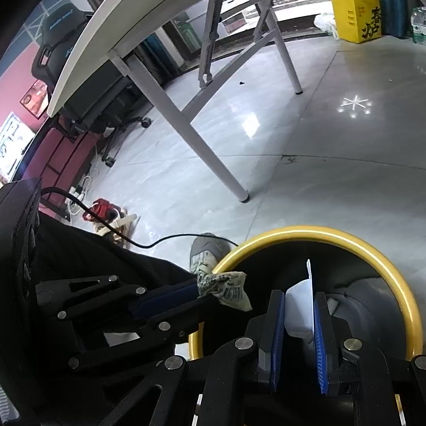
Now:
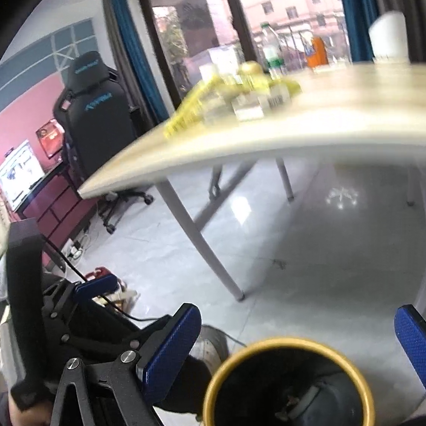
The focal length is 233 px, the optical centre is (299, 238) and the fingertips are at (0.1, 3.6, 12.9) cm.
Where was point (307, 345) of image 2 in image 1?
[327, 235]
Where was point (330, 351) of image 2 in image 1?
[359, 247]
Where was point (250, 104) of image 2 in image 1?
out of view
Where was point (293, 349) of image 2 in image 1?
[309, 242]
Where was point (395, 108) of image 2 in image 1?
out of view
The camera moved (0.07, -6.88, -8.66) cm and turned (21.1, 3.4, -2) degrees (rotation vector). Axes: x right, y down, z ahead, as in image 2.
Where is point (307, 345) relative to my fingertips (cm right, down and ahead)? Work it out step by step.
In image 1: (327, 235)
Lens distortion: too large to triangulate
Estimated depth ≈ 30.0 cm
Right of the camera ≈ 1.1 cm
Down from the camera ≈ 14.8 cm
From the fingertips = (right, down, depth) − fingertips = (1.1, 14.8, 30.0) − (0.1, 3.6, 12.9) = (1.0, 11.2, 17.1) cm
Is that point where the fingertips would close? no
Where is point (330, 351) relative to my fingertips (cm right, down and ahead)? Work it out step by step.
In image 1: (359, 247)
Lens distortion: too large to triangulate
Estimated depth ≈ 28.4 cm
Right of the camera ≈ 4.2 cm
Down from the camera ≈ 15.2 cm
From the fingertips = (right, down, depth) − fingertips = (4.2, 15.2, 28.4) − (0.1, 3.6, 12.9) = (4.1, 11.6, 15.5) cm
Is that point where the fingertips would close? no
